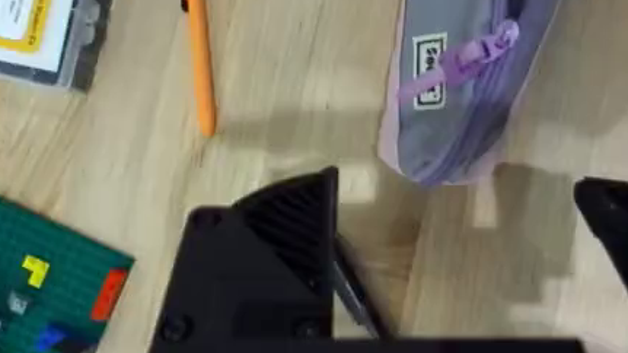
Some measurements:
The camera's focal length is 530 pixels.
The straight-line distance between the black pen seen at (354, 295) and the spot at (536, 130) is 0.15m.
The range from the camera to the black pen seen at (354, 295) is 0.32m.
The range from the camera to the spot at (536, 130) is 0.32m.
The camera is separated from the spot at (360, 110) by 0.33m.
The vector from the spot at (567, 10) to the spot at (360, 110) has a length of 0.14m.
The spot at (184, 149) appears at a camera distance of 0.35m.
